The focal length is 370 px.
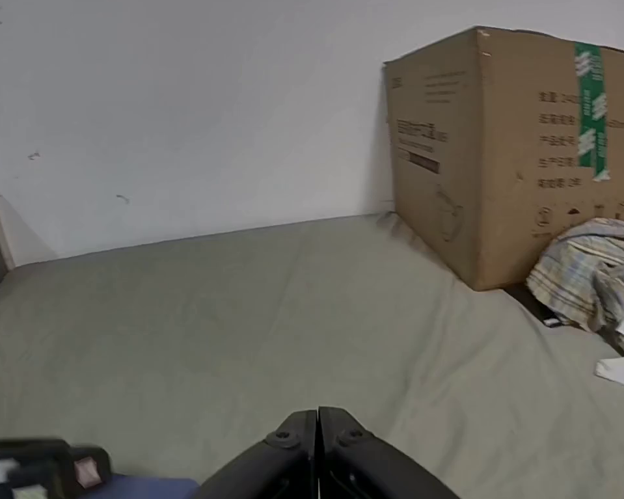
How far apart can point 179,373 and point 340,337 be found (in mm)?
265

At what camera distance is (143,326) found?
26.86 inches

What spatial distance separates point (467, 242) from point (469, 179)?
0.431ft

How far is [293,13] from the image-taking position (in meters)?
0.996

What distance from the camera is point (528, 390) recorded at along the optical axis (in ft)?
1.365

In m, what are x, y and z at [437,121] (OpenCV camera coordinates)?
(0.278, -0.287, 0.763)

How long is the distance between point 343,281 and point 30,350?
27.36 inches

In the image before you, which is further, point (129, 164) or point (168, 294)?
point (129, 164)

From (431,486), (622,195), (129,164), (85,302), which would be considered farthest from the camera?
(129,164)

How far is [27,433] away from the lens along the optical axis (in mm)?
404

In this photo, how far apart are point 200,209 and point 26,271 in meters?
0.713

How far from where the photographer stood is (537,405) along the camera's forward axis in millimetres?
388

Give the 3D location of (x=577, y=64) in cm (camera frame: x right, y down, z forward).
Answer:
(50.2, -35.7, 52.7)

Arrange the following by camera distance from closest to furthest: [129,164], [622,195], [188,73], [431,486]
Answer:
1. [431,486]
2. [622,195]
3. [188,73]
4. [129,164]

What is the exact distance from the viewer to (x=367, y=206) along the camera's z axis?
49.07 inches

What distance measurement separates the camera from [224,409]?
46.0 cm

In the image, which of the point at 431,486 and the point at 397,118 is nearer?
the point at 431,486

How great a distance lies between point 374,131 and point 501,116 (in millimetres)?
625

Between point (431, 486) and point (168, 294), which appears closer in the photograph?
point (431, 486)

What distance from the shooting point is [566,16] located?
3.314 ft

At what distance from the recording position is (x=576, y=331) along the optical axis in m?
0.504

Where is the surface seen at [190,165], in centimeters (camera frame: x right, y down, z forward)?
(-39.6, -27.3, 114.9)

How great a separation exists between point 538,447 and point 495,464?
6.0 cm
